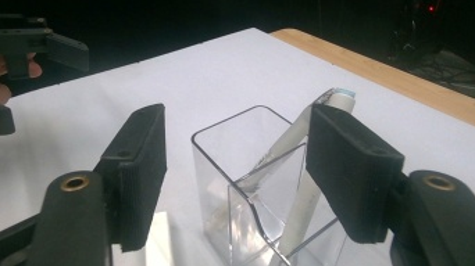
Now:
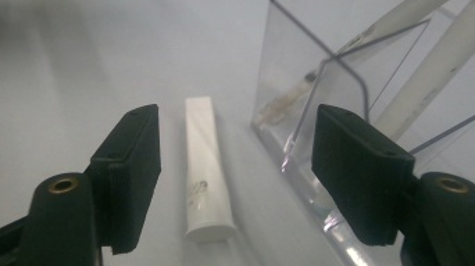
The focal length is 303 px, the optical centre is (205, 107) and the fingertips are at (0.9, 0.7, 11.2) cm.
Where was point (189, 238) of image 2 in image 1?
out of view
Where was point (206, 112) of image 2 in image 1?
[162, 226]
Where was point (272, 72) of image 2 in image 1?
[216, 184]
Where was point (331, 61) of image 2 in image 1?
[231, 186]
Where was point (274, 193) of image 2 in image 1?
out of view
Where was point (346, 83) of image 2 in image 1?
[244, 202]
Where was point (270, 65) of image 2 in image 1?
[214, 179]
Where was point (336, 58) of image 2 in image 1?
[234, 184]
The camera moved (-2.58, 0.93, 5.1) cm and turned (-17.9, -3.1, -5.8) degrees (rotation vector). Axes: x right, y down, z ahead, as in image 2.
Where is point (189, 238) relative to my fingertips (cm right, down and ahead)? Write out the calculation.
In image 1: out of view, so can't triangulate
Depth by eye ≈ 15.8 cm
Right of the camera = (x − centre x) × depth ÷ focal length = (189 − 205) × 15.8 ÷ 303 = -0.8 cm
Down from the camera = (y − centre y) × depth ÷ focal length = (238 − 107) × 15.8 ÷ 303 = 6.8 cm
From the fingertips = (right, down, depth) − fingertips = (-0.8, 6.8, 15.8) − (0.9, 0.7, 11.2) = (-1.7, 6.1, 4.6) cm
Between the fingers? no
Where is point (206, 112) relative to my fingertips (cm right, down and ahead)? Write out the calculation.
In image 1: (162, 226)
Lens distortion: small
Without the rotation = (162, 226) rotated by (17.9, 3.1, 5.8) degrees = (175, 122)
Shift in x = 175 − 206 = -31 px
Pixels from centre = 175 − 205 = -30 px
Depth = (focal length × move right − pixels from centre × move ahead) ÷ shift = (303 × (-2.58) − (-30) × 5.1) ÷ (-31) = (-781.74 − (-153)) ÷ (-31) = -628.74 ÷ (-31) = 20.3 cm
Right of the camera = (x − centre x) × depth ÷ focal length = (206 − 205) × 20.3 ÷ 303 = 0.1 cm
Down from the camera = (y − centre y) × depth ÷ focal length = (112 − 107) × 20.3 ÷ 303 = 0.3 cm
From the fingertips = (right, down, depth) − fingertips = (0.1, 0.3, 20.3) − (0.9, 0.7, 11.2) = (-0.8, -0.4, 9.1) cm
Between the fingers? no
